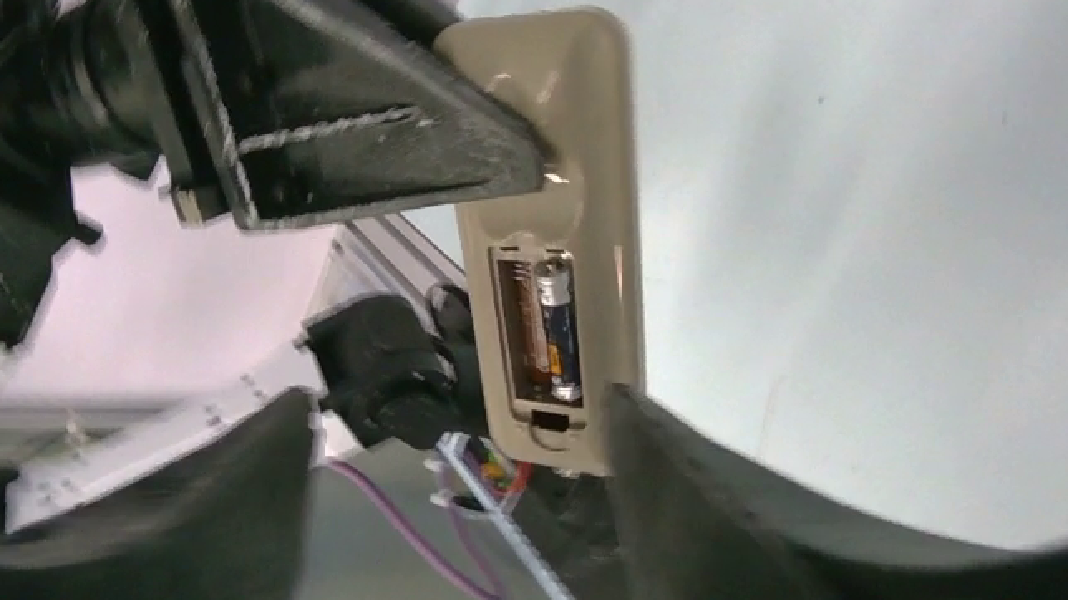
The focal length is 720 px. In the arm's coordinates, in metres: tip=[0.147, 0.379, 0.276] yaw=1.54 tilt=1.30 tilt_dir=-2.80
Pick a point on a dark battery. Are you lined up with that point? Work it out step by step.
Dark battery: at (553, 275)
Where the gripper would land if it went straight down: (949, 443)
Offset right in the image ≈ -0.006 m
Offset up in the image ≈ 0.034 m
Image right, in the arm's axes = (cos(yaw), sin(yaw)) = (cos(1.54), sin(1.54)) = (0.031, 1.000)
Image up, in the arm's axes = (-sin(yaw), cos(yaw)) = (-1.000, 0.031)
Move = offset right × image right + offset up × image up = -0.006 × (0.031, 1.000) + 0.034 × (-1.000, 0.031) = (-0.034, -0.005) m
Goal = tip + move = (0.147, 0.379) + (-0.034, -0.005) = (0.113, 0.374) m
Distance to move = √((-0.034)² + (-0.005)²) = 0.034 m
Lined up (within 0.02 m)? 0.034 ≥ 0.02, so no
